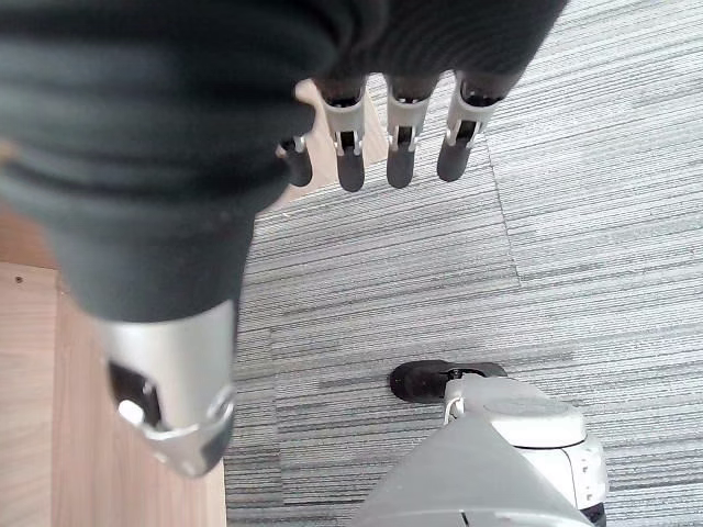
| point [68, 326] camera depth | 532 millimeters |
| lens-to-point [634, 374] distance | 485 millimeters |
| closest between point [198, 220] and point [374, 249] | Point [198, 220] |
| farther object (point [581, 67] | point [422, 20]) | Point [581, 67] |
